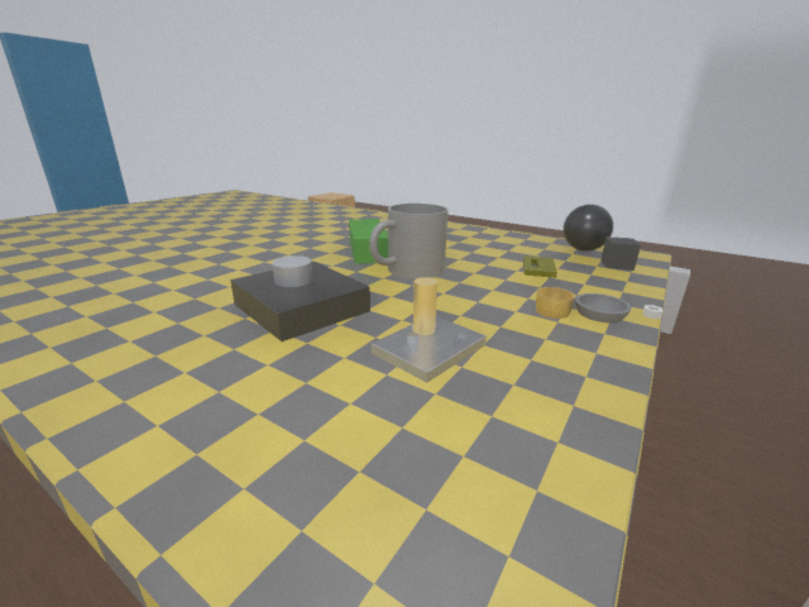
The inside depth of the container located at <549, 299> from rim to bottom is 1.9 cm.
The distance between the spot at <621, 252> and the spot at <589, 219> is 7.6 cm.
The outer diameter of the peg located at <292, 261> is 3.9 cm.
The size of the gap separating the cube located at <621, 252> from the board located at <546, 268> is 7.3 cm.
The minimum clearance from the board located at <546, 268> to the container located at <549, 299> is 9.4 cm.
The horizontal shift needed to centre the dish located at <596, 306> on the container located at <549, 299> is 5.0 cm.
